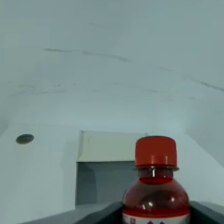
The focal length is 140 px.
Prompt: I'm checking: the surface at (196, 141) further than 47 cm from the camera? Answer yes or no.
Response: Yes

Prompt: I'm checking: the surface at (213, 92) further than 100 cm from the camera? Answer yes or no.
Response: No

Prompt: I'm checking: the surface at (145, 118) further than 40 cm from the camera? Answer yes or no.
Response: Yes

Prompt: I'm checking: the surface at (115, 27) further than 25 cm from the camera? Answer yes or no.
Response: Yes

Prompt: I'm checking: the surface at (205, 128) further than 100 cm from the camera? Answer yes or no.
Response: No

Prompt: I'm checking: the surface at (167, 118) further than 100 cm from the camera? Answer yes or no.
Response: No

